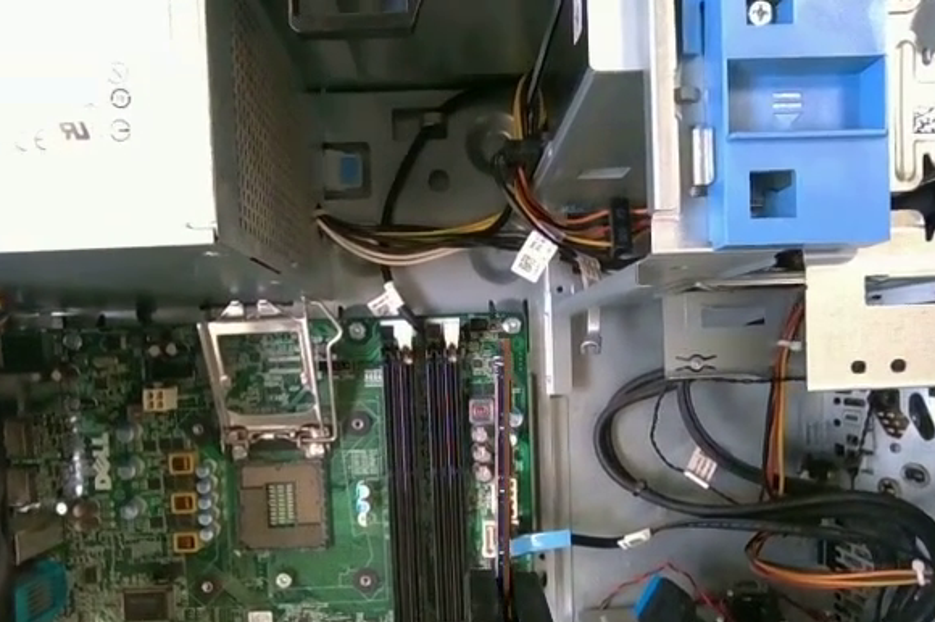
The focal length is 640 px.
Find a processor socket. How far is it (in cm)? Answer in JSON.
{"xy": [284, 501], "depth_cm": 29.7}
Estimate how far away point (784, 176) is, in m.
0.144
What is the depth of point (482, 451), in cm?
28.7
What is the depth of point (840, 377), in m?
0.155
